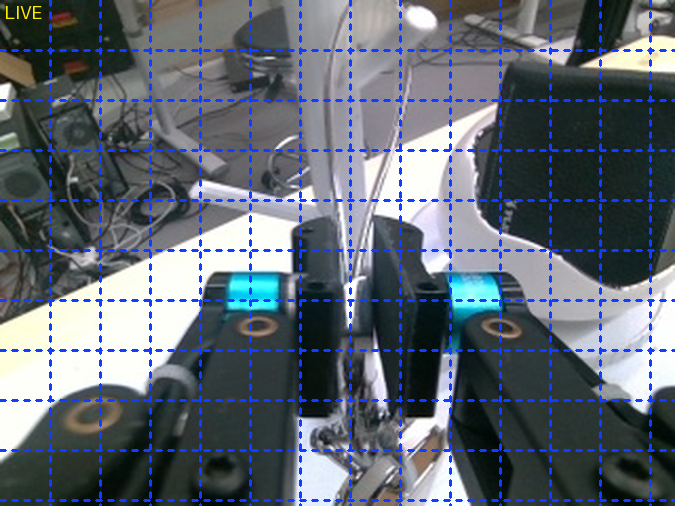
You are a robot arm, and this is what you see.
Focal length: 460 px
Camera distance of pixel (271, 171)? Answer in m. 1.46 m
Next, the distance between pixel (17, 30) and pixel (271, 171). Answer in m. 1.66 m
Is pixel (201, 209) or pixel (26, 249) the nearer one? pixel (26, 249)
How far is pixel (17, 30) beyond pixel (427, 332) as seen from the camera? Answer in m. 2.00 m
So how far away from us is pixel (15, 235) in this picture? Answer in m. 1.24 m
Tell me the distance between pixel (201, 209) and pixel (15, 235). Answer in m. 0.53 m
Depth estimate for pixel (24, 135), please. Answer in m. 1.20 m
